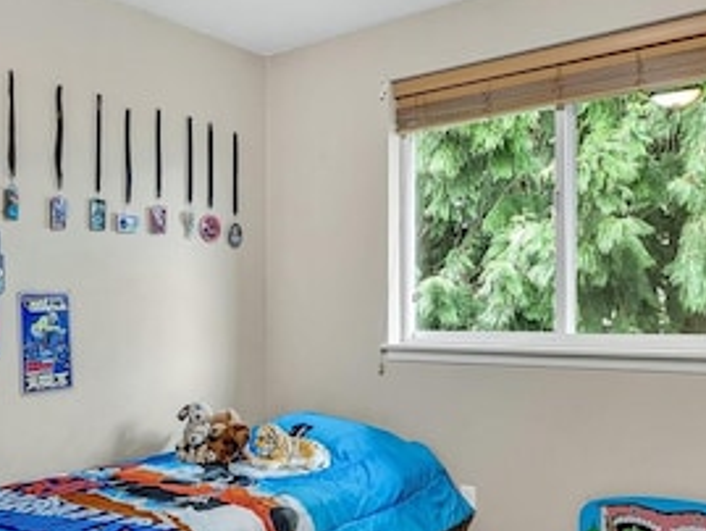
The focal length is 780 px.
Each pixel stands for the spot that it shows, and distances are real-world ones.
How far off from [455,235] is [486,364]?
615mm

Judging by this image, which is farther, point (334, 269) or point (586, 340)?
point (334, 269)

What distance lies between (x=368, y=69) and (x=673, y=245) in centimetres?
152

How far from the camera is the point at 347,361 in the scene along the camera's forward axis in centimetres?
362

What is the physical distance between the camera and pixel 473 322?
11.2 ft

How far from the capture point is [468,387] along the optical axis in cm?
328

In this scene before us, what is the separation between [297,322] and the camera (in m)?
3.81

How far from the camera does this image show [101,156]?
3.11 metres

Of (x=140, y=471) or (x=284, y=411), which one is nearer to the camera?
(x=140, y=471)

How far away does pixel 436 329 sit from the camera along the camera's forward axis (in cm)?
353

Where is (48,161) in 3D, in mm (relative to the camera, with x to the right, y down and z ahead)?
(-1153, -384, 2898)

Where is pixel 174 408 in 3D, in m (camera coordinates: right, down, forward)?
(-0.80, 0.64, 3.37)

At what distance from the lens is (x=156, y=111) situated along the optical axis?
11.0ft

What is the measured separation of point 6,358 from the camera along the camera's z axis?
2.71 metres

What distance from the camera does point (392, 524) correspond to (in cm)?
278

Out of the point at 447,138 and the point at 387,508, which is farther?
the point at 447,138

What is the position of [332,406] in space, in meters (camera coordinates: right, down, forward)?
(-0.11, 0.67, 3.65)

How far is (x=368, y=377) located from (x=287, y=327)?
0.54 m

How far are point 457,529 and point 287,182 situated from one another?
71.8 inches

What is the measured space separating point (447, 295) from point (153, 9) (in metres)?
1.76

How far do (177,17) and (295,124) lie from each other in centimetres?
76
